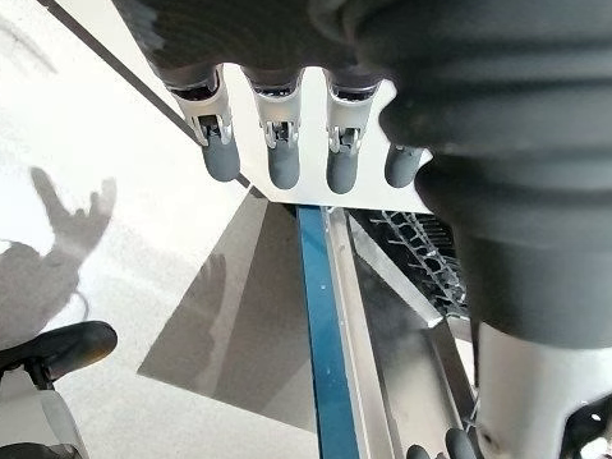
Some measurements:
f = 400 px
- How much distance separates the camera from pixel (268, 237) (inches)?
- 33.9 inches
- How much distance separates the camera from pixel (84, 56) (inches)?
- 24.8 inches
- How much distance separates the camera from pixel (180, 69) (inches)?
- 4.1 inches
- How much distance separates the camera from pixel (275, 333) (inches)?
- 34.6 inches
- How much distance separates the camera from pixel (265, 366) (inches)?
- 33.9 inches
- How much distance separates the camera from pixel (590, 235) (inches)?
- 2.2 inches
